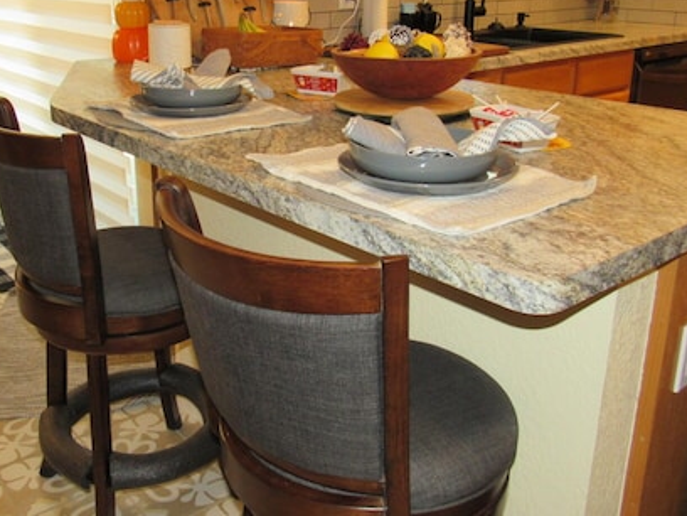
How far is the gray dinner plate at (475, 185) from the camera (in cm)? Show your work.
Edge pixels: (343, 171), (517, 170)
Actual size ≈ 24.6 cm
Size in the image = √((517 − 343)² + (171 − 170)²) = 174 px
Focal length ≈ 770 px
Depth = focal length × actual size / size in the image = 770 × 24.6 / 174 = 108.9 cm
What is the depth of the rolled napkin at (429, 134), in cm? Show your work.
Edge pixels: (393, 116), (458, 154)
Actual size ≈ 11.2 cm
Size in the image = √((458 − 393)² + (154 − 116)²) = 75 px
Depth = focal length × actual size / size in the image = 770 × 11.2 / 75 = 115.0 cm
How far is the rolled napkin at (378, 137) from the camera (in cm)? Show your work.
Edge pixels: (342, 130), (407, 151)
Actual size ≈ 10.0 cm
Size in the image = √((407 − 342)² + (151 − 130)²) = 68 px
Depth = focal length × actual size / size in the image = 770 × 10.0 / 68 = 113.2 cm
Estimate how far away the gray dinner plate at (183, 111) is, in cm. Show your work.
Edge pixels: (132, 102), (249, 102)
Actual size ≈ 24.6 cm
Size in the image = 249 − 132 = 117 px
Depth = focal length × actual size / size in the image = 770 × 24.6 / 117 = 161.9 cm
